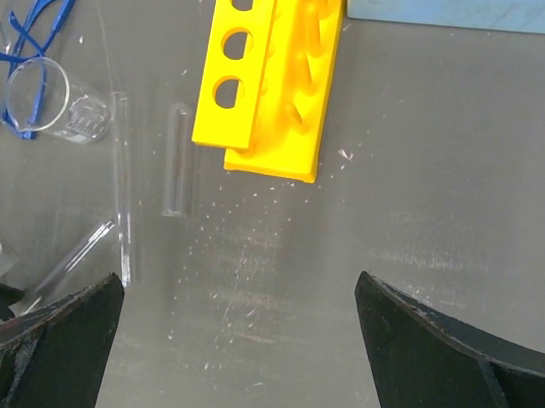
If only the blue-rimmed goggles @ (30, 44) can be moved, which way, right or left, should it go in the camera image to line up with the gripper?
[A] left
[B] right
[B] right
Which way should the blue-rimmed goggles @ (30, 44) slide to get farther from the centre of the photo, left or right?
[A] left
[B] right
[A] left
